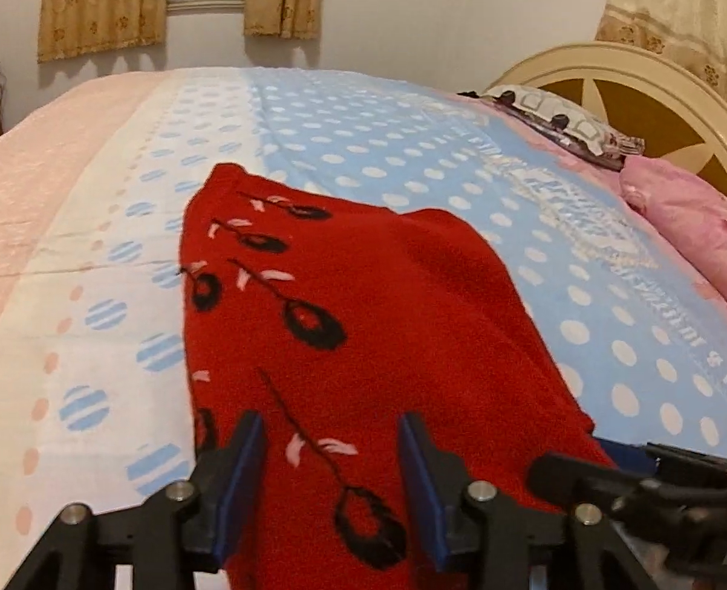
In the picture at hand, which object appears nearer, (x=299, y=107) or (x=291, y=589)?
(x=291, y=589)

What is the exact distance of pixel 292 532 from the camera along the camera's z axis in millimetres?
99

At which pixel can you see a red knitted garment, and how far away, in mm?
(339, 338), 152 mm

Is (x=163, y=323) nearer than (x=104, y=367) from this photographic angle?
No

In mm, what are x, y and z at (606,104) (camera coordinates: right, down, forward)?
(1004, -795, 1134)

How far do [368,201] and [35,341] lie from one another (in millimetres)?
326

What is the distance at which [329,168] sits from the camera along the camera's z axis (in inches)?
16.85

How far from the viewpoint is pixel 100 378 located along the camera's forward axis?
167mm

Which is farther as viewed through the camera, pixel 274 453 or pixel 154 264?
pixel 154 264

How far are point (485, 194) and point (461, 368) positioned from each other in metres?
0.38

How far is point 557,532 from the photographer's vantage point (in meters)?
0.06

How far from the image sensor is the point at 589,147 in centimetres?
95.3

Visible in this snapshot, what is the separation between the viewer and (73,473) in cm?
12.3

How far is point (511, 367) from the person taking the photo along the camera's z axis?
0.16m

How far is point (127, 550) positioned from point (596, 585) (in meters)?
0.10

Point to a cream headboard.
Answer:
(642,91)

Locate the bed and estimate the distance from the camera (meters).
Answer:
[36,277], 0.207 meters

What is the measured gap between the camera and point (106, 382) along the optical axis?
0.547 feet

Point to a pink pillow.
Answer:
[703,230]

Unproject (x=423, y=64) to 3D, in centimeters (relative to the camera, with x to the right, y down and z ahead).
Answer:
(41.3, -147.6, 202.7)

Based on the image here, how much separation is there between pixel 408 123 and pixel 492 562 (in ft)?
2.46
